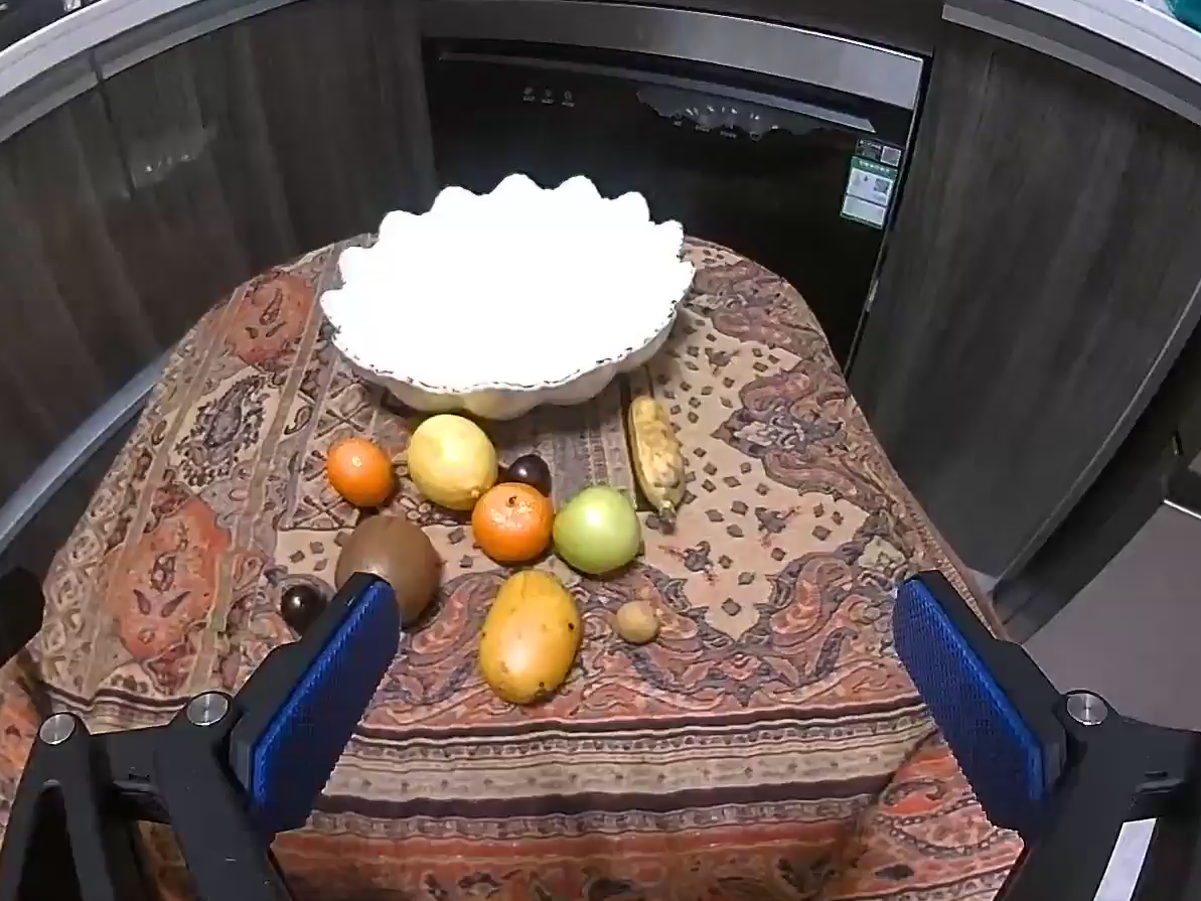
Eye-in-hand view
### Say the dark round fruit at pixel column 302, row 603 is blown rightward. Does it drift toward the middle or the edge of the image?
the middle

### To crop the green apple out of this picture while leaving the dark round fruit at pixel column 302, row 603 in, which edge, right or left, should the crop come from?
right

